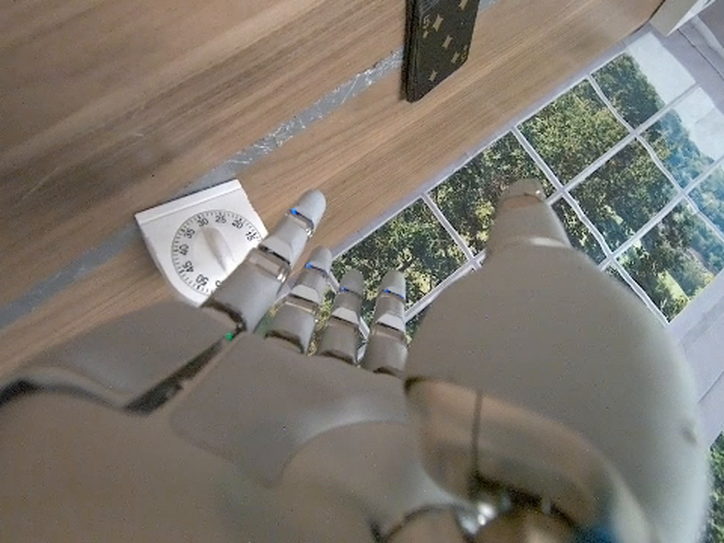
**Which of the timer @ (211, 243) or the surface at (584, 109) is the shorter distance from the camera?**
the timer @ (211, 243)

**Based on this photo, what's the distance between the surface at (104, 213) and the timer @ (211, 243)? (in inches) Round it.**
around 3 in

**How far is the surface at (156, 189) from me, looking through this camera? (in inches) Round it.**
around 9 in

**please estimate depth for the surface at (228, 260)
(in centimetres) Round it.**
around 25 cm

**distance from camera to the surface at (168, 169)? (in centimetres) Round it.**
around 23 cm

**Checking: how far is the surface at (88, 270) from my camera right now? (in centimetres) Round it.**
around 25 cm

